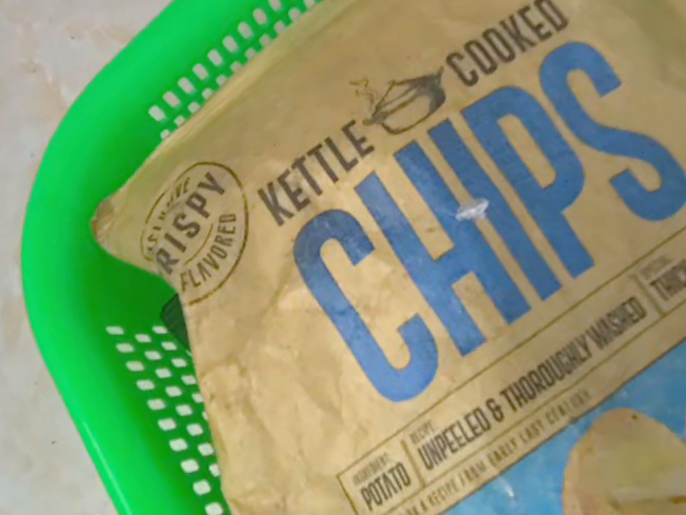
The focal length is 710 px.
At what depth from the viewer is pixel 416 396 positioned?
0.653 ft

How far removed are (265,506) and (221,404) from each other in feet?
0.095

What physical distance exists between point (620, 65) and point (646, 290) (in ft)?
0.204

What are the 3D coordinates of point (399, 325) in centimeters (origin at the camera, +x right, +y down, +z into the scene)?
(1.5, 1.7, 20.2)

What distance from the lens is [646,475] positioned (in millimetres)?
184

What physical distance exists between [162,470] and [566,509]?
114mm

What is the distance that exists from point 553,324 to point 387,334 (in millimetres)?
45

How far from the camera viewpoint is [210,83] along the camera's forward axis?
10.11 inches

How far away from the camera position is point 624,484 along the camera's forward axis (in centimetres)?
18.4

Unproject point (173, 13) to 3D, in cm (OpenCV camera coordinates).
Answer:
(-6.1, -8.2, 24.2)

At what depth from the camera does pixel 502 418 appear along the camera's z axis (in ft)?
0.628

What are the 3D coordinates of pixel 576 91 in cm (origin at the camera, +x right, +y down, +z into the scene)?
(6.8, -4.6, 20.6)

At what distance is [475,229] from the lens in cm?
19.9

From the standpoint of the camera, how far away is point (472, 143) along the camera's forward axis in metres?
0.204

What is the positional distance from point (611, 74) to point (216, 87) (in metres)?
0.138

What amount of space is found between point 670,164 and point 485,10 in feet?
0.225

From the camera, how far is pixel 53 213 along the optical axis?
0.787 feet

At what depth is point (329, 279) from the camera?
20.9cm
